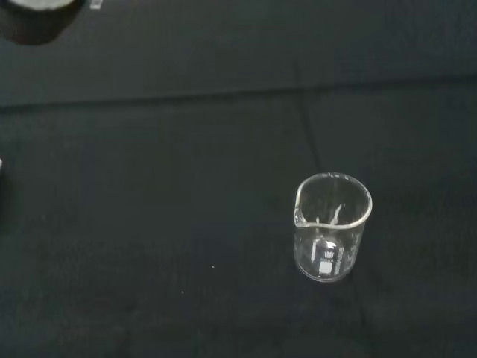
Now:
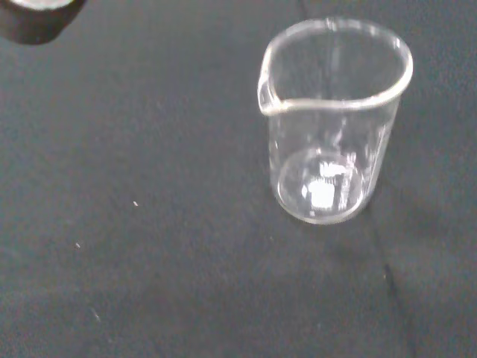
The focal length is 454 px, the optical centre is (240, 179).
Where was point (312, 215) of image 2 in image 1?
[319, 277]
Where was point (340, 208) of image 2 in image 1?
[335, 274]
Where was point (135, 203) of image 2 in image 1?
[213, 266]
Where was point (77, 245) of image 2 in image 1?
[182, 291]
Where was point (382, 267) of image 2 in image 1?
[358, 309]
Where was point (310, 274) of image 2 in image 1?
[318, 312]
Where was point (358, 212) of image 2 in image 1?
[345, 276]
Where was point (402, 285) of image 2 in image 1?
[369, 319]
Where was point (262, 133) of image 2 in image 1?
[287, 223]
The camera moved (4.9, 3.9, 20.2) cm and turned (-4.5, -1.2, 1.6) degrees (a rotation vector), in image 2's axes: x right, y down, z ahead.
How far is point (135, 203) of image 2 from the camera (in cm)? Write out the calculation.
Match in image 1: (213, 266)
Lens distortion: small
Without the rotation = (213, 266) rotated by (4.5, 1.2, -1.6) degrees = (225, 230)
Shift in x = 225 - 135 = 90 px
Pixels from centre = 225 - 240 = -15 px
Depth = (focal length * move right - pixels from centre * move ahead) / shift = (454 * 4.9 - (-15) * 20.2) / 90 = (2224.6 - (-303)) / 90 = 2527.6 / 90 = 28.1 cm
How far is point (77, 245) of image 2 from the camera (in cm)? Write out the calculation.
Match in image 1: (182, 291)
Lens distortion: small
Without the rotation = (182, 291) rotated by (4.5, 1.2, -1.6) degrees = (195, 255)
Shift in x = 195 - 77 = 118 px
Pixels from centre = 195 - 240 = -45 px
Depth = (focal length * move right - pixels from centre * move ahead) / shift = (454 * 4.9 - (-45) * 20.2) / 118 = (2224.6 - (-909)) / 118 = 3133.6 / 118 = 26.6 cm
